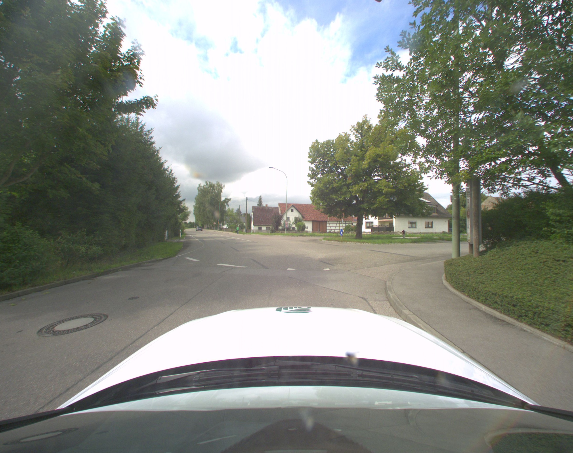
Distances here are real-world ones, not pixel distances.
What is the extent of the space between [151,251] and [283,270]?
10242 mm

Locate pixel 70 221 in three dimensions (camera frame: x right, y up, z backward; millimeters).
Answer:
(-8627, 155, -8403)

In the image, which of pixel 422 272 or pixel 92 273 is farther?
pixel 92 273

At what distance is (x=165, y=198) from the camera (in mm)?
14623

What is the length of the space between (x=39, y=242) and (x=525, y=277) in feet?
34.6

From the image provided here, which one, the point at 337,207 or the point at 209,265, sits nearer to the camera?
the point at 209,265

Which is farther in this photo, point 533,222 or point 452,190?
point 452,190

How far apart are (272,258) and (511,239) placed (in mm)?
7838

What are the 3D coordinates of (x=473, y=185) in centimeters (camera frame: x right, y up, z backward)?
(468, 100, -548)

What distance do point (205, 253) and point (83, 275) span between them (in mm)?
5987

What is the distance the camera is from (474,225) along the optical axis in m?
5.52

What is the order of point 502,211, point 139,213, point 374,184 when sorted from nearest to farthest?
point 502,211 < point 139,213 < point 374,184

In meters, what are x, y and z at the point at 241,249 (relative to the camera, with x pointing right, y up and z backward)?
(-3.10, -1.53, -13.60)

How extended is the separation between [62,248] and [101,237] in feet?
5.32

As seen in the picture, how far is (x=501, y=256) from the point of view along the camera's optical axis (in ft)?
12.6

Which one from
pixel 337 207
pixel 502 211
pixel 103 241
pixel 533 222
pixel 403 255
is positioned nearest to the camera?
pixel 533 222

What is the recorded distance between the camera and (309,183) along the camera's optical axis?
20592 millimetres

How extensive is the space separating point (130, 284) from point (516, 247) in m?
8.72

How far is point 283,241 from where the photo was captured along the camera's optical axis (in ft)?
66.4

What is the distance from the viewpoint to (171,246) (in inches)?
668

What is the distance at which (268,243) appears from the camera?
1787 cm

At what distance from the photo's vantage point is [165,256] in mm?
11417

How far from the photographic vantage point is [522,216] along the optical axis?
3.88 m
